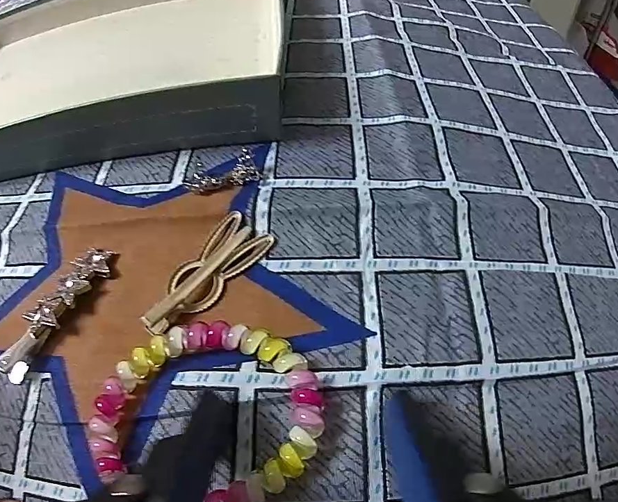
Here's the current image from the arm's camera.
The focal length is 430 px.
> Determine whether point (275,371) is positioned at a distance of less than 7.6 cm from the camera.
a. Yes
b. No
b
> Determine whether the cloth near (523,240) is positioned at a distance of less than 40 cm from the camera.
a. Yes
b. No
a
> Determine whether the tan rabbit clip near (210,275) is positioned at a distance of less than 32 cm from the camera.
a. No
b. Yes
b
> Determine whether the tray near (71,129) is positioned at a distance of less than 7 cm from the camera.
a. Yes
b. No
b
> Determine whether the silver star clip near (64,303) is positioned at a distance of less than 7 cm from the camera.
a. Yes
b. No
b
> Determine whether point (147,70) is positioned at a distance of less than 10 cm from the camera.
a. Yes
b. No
b
